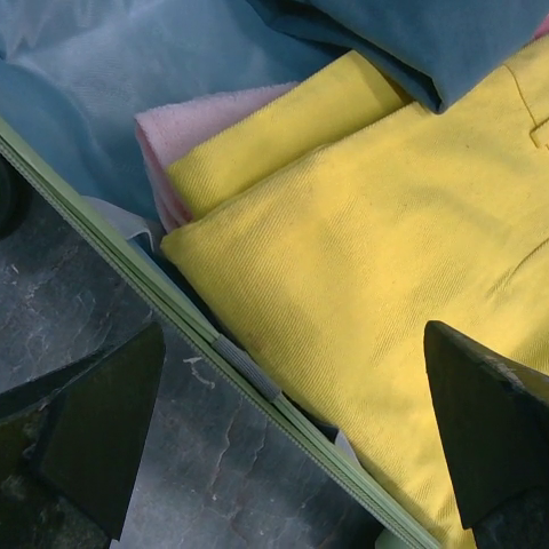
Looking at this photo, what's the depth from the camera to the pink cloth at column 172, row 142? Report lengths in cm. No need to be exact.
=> 22
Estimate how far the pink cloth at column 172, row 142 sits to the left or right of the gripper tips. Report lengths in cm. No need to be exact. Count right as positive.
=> -6
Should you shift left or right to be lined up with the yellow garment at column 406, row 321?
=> right
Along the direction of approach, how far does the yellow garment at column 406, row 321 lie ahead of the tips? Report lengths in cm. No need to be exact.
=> 4
